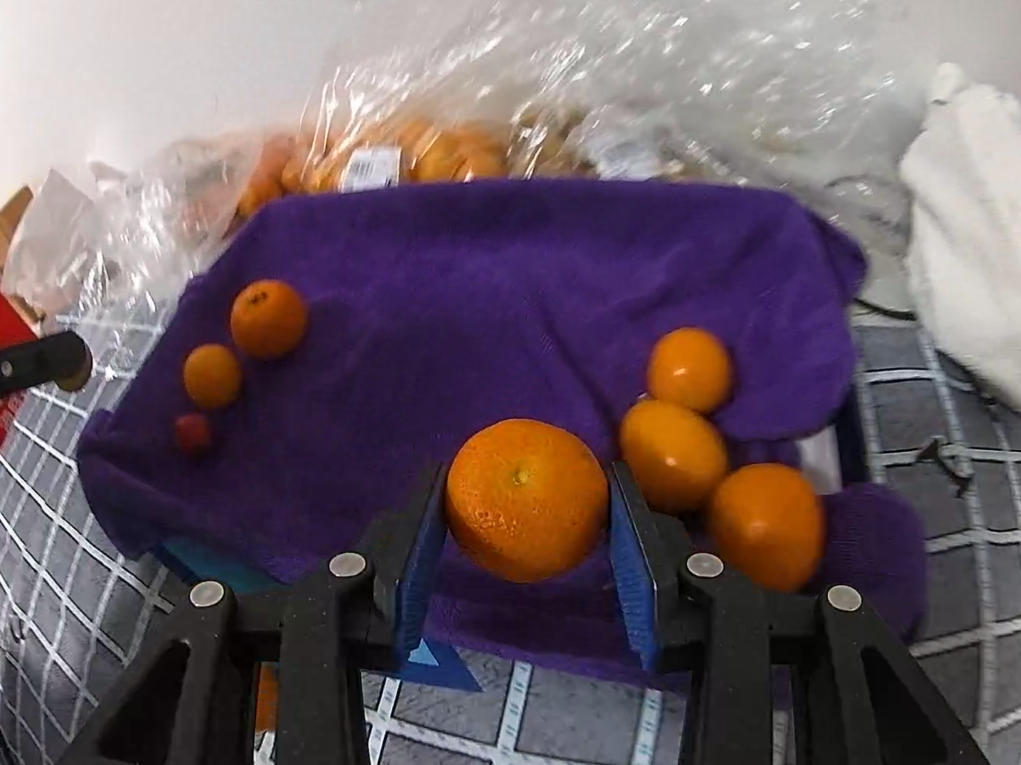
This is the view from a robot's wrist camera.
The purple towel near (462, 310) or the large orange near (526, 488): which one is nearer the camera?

The large orange.

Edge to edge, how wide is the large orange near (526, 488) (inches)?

Approximately 1.5in.

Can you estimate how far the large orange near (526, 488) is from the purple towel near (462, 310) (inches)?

Approximately 5.5in.

